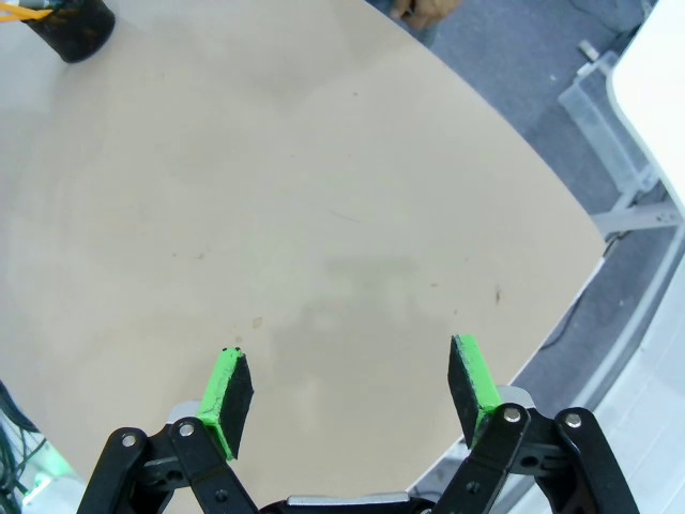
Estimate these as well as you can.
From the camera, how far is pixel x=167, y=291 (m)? The depth is 0.330 m.
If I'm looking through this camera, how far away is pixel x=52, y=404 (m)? Depth: 0.316 m.
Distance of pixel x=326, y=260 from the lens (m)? The depth is 0.341 m.
